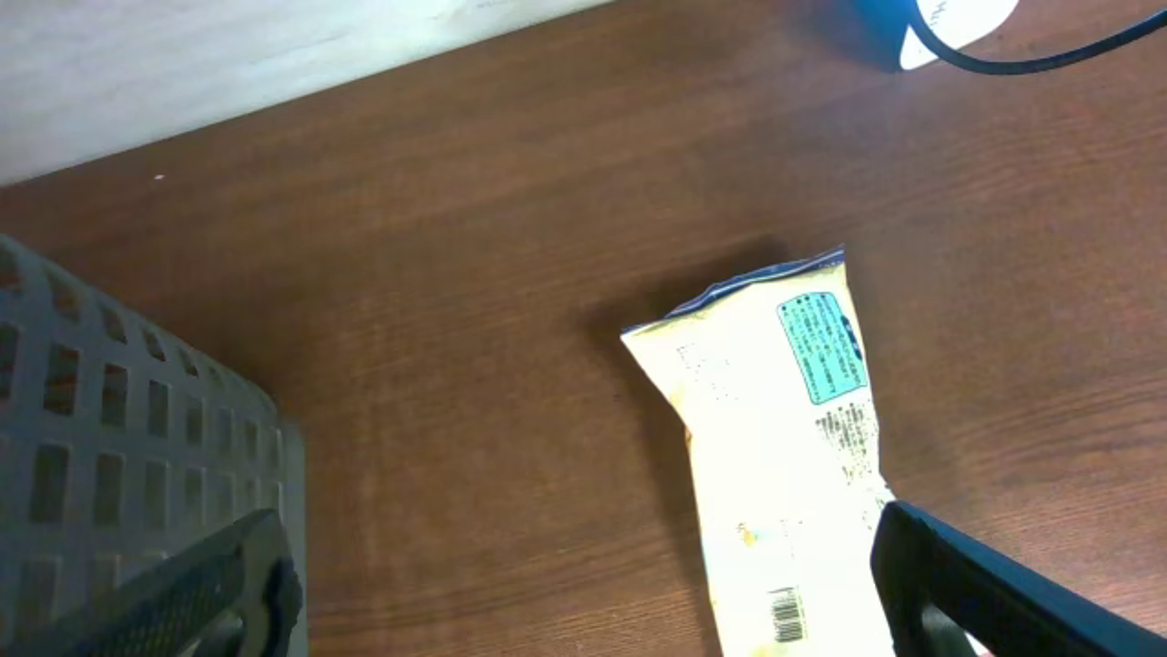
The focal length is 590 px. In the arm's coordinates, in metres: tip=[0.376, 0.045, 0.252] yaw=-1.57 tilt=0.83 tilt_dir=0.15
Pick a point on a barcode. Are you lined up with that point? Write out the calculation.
Barcode: at (788, 603)
Where the gripper would land if lowered straight down: (655, 549)
Offset right in the picture ≈ 0.069 m
Offset up in the picture ≈ -0.026 m
Picture right, in the arm's axes = (cos(yaw), sin(yaw)) = (cos(-1.57), sin(-1.57)) = (0.001, -1.000)
Picture up, in the arm's axes = (-sin(yaw), cos(yaw)) = (1.000, 0.001)
Move = offset right × picture right + offset up × picture up = 0.069 × (0.001, -1.000) + (-0.026) × (1.000, 0.001) = (-0.026, -0.069) m
Goal = tip + move = (0.376, 0.045) + (-0.026, -0.069) = (0.350, -0.024) m
Length of the move = √((-0.026)² + (-0.069)²) = 0.074 m
Lined up (within 0.02 m)? 0.074 ≥ 0.02, so no
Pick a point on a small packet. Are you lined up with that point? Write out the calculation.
Small packet: at (752, 358)
Where the gripper would land if lowered straight down: (655, 549)
Offset right in the picture ≈ 0.058 m
Offset up in the picture ≈ 0.098 m
Picture right, in the arm's axes = (cos(yaw), sin(yaw)) = (cos(-1.57), sin(-1.57)) = (0.001, -1.000)
Picture up, in the arm's axes = (-sin(yaw), cos(yaw)) = (1.000, 0.001)
Move = offset right × picture right + offset up × picture up = 0.058 × (0.001, -1.000) + 0.098 × (1.000, 0.001) = (0.098, -0.058) m
Goal = tip + move = (0.376, 0.045) + (0.098, -0.058) = (0.474, -0.013) m
Length of the move = √(0.098² + (-0.058)²) = 0.114 m
Lined up (within 0.02 m)? 0.114 ≥ 0.02, so no
